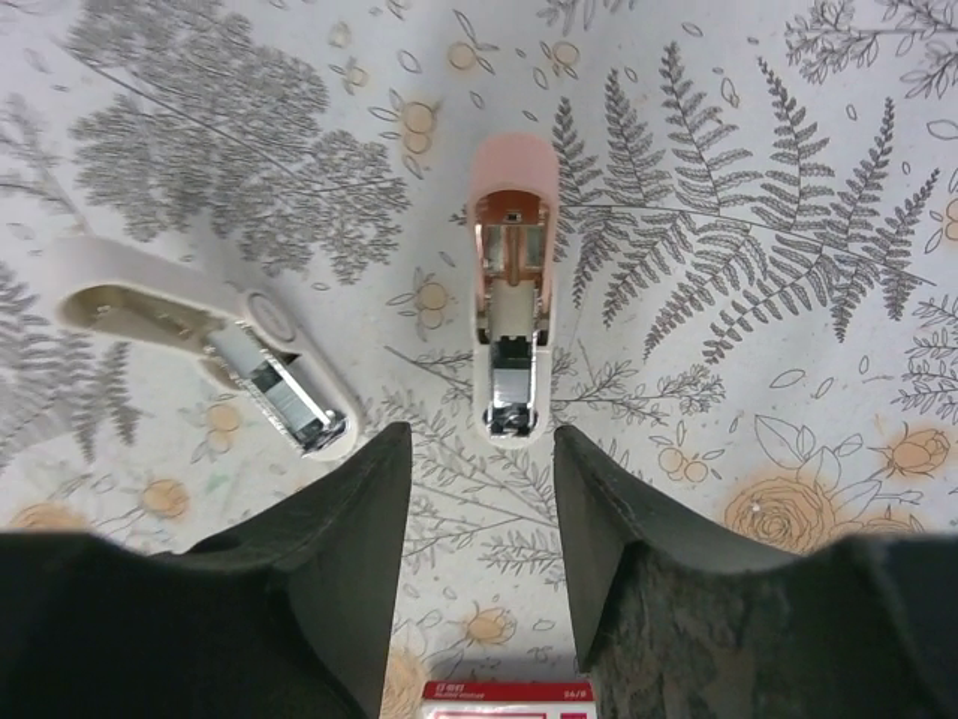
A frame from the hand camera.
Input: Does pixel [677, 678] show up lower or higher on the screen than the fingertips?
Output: lower
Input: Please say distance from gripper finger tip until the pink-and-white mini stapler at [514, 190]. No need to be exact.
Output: approx. 0.06 m
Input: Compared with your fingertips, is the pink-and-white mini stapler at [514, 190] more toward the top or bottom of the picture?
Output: top
